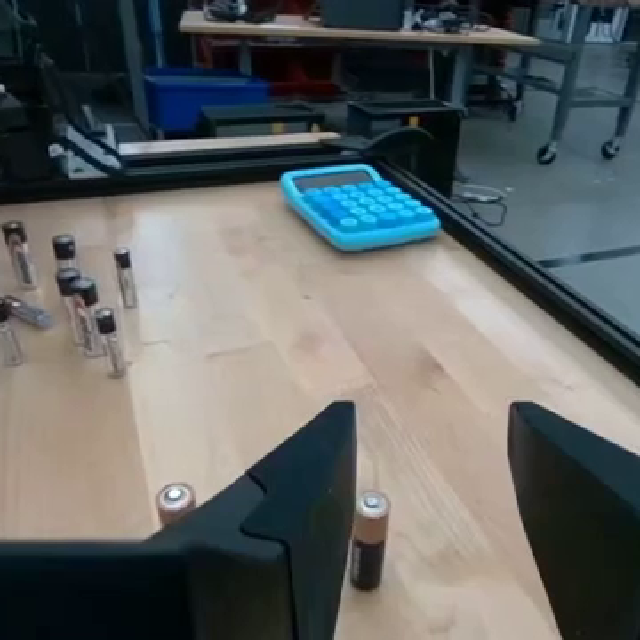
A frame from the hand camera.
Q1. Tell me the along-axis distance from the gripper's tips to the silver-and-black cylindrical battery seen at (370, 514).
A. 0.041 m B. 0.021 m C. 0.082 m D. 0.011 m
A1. C. 0.082 m

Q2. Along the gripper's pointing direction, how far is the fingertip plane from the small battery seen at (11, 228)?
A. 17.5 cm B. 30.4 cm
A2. B. 30.4 cm

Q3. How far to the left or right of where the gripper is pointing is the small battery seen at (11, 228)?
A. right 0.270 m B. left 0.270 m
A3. B. left 0.270 m

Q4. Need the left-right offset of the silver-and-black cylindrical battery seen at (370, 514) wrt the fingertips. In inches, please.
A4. left 0.5 in

